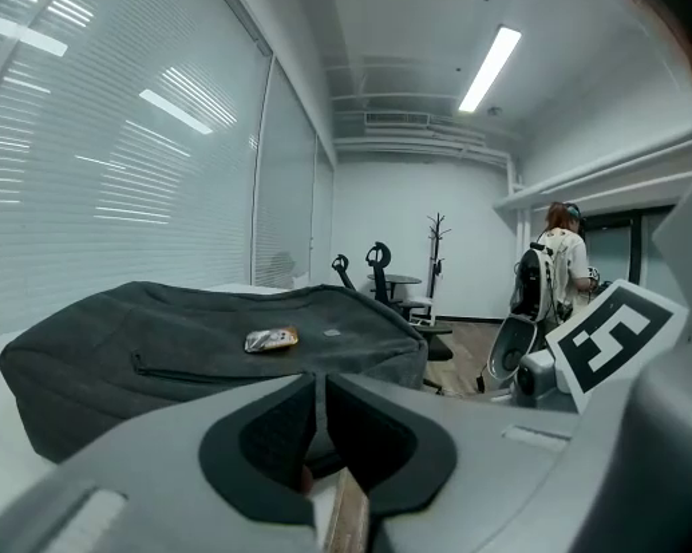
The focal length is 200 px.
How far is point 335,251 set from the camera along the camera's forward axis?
3.20 meters

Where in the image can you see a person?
(560, 272)

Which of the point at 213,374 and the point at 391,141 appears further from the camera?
the point at 391,141

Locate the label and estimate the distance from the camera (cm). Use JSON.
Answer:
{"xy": [332, 332], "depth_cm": 29.0}

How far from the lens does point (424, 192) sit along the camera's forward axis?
10.155ft

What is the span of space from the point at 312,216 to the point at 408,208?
70.12 inches

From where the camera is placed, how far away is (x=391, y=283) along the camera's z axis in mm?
2846

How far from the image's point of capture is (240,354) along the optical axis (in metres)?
0.22

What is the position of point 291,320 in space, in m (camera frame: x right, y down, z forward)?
(-0.088, 0.072, 0.313)

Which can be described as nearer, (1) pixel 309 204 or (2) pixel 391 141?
(1) pixel 309 204

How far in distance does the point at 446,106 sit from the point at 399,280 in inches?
108.17

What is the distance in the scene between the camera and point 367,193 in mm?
3136

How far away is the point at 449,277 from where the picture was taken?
124.85 inches

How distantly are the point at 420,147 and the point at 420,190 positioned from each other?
0.68m

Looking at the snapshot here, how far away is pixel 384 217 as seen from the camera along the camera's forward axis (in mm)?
3157

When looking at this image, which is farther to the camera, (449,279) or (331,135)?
(449,279)

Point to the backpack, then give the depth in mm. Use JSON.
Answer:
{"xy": [204, 352], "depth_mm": 185}

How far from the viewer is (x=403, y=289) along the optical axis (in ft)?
10.59

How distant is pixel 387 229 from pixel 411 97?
204.4 cm

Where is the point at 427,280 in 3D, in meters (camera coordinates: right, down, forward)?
(1.321, 0.064, 3.195)
